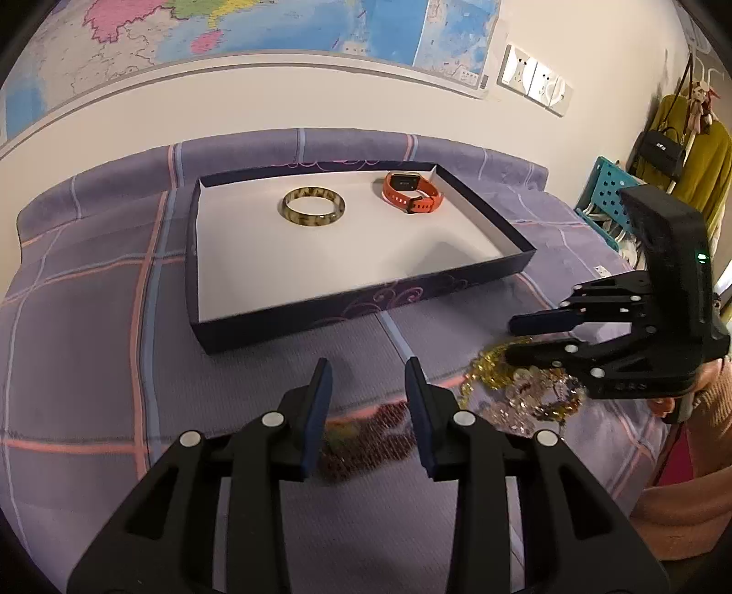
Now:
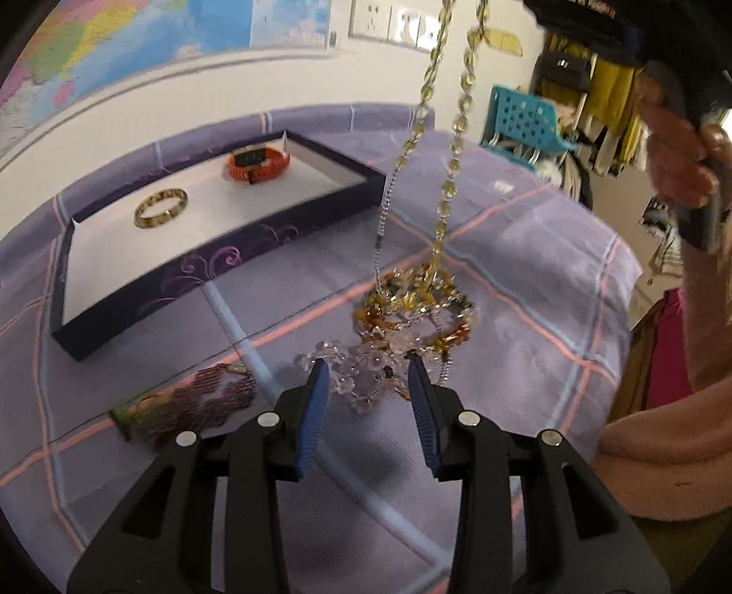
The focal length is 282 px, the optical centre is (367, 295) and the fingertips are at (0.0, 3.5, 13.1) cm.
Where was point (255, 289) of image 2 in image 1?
[431, 332]
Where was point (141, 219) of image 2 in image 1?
[293, 212]
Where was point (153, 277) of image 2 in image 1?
[344, 297]
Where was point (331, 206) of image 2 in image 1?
[494, 269]
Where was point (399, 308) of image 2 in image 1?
[535, 375]
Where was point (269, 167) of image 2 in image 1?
[429, 201]
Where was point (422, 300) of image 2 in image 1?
[551, 372]
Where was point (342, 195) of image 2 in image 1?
[505, 262]
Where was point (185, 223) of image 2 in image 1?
[344, 234]
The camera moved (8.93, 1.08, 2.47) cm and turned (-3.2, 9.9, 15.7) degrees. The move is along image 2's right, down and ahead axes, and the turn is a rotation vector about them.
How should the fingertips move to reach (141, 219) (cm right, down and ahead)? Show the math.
Match in image 1: (293, 212)
Lens distortion: too large to triangulate
Depth by eye ≈ 19.8 cm
Right of the camera ≈ -21.7 cm
Down from the camera ≈ -7.3 cm
Offset = (right, down, depth) - fingertips = (-21.7, -7.3, 19.8) - (0.0, 3.5, 13.1) = (-21.7, -10.8, 6.7) cm
If I closed now, would that point be between the fingertips? no
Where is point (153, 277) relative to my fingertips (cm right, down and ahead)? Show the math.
Match in image 1: (344, 297)
Lens distortion: too large to triangulate
Depth by eye ≈ 13.6 cm
Right of the camera ≈ -13.2 cm
Down from the camera ≈ -1.1 cm
Offset = (right, down, depth) - fingertips = (-13.2, -1.1, 13.6) - (0.0, 3.5, 13.1) = (-13.2, -4.6, 0.5) cm
If I closed now, would that point be between the fingertips? no
